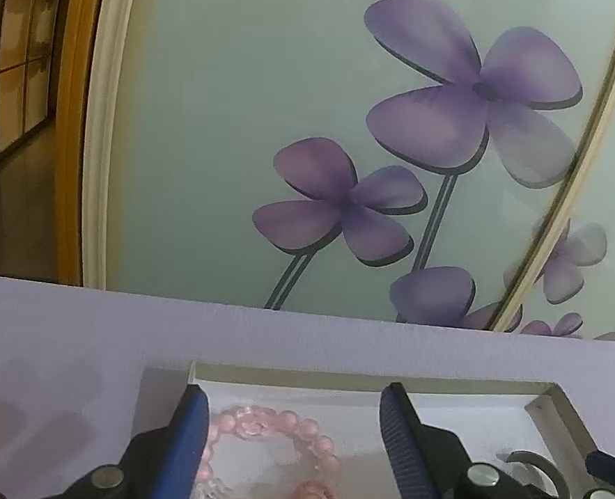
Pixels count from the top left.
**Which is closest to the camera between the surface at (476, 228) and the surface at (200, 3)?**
the surface at (200, 3)

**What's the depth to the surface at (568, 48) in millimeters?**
~574 mm

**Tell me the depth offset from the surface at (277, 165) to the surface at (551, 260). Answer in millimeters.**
~243 mm

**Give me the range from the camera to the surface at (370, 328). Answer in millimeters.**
~354 mm

